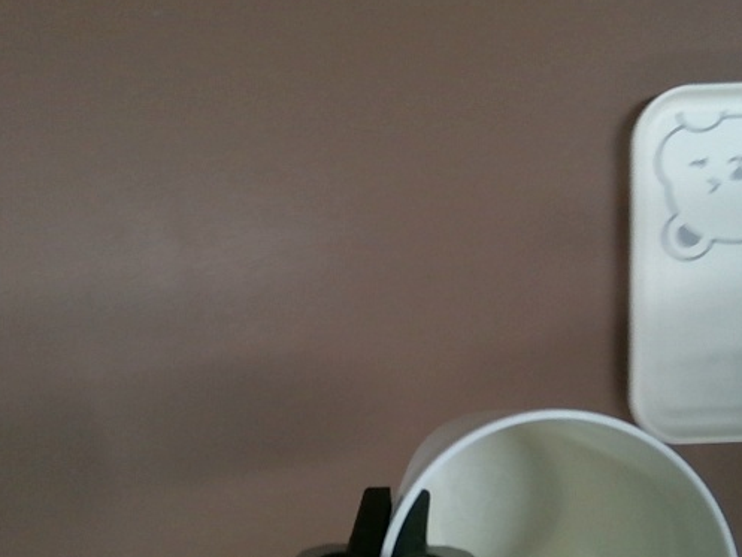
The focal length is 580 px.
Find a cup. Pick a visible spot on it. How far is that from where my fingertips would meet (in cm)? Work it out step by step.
Where the fingertips would meet: at (393, 542), depth ≈ 16.4 cm
Cup: at (572, 495), depth ≈ 19.2 cm
Forward = object depth - fingertip depth = 19.2 - 16.4 = 2.8 cm
Right of the fingertips ≈ 5.8 cm
Down from the fingertips ≈ -0.5 cm
Straight-line distance = sqrt(forward^2 + right^2 + down^2) = sqrt(2.8^2 + 5.8^2 + (-0.5)^2) = 6.5 cm
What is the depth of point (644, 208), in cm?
35.9
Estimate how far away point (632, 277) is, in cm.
36.5
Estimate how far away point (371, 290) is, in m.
0.375
